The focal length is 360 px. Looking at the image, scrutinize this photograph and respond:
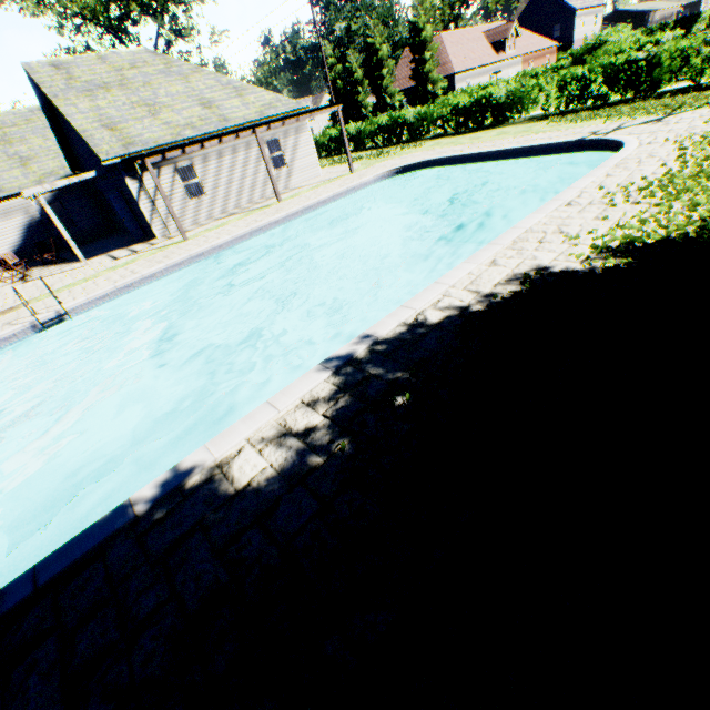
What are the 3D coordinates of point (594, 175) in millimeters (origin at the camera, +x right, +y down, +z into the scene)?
(5687, -4262, 8445)

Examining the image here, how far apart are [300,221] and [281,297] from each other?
138 inches

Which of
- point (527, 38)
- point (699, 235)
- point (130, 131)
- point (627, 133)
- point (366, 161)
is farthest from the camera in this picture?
point (527, 38)

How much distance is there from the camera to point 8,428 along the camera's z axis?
26.3 ft

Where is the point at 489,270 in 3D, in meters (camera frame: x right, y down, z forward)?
(2.21, -1.39, 5.83)

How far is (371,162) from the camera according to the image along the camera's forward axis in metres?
21.0

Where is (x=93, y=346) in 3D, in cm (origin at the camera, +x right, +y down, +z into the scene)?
(-806, -26, 1095)

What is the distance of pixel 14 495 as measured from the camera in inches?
270

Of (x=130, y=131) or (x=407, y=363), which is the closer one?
(x=407, y=363)

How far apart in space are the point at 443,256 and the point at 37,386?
531 inches

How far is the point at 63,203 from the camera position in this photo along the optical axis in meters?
21.6

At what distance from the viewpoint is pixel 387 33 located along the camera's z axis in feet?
148

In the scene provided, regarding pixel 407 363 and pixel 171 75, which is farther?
pixel 171 75

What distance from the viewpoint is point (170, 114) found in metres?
16.6

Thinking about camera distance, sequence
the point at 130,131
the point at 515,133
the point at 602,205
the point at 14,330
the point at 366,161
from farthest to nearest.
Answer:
the point at 366,161 → the point at 515,133 → the point at 130,131 → the point at 14,330 → the point at 602,205

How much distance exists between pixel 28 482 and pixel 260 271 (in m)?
9.62

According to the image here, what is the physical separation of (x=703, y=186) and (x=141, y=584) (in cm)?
998

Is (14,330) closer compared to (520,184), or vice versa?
(14,330)

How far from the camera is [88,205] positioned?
2238cm

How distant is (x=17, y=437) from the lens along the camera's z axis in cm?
764

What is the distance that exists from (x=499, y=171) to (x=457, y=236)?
2.95 meters

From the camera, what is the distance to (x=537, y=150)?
43.5 ft

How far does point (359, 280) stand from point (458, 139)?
495 inches
